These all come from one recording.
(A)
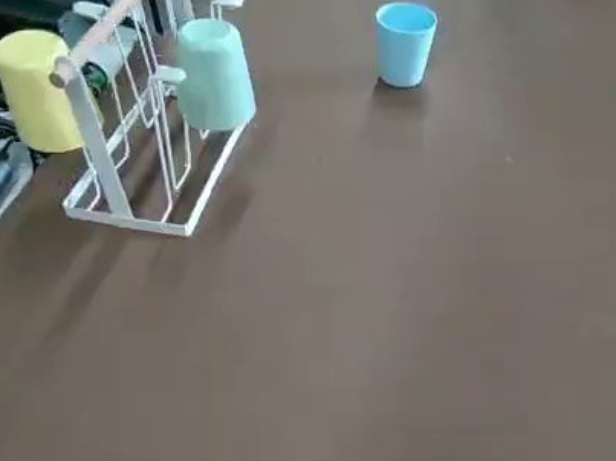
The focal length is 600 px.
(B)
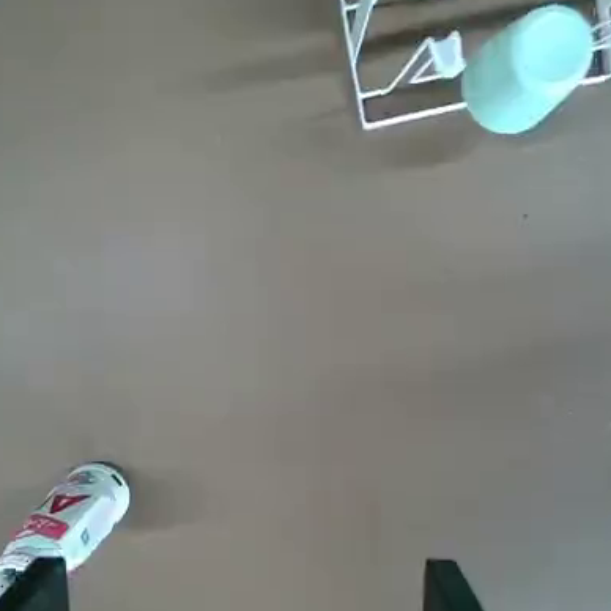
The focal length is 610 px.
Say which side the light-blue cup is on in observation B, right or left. right
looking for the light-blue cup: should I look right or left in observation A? right
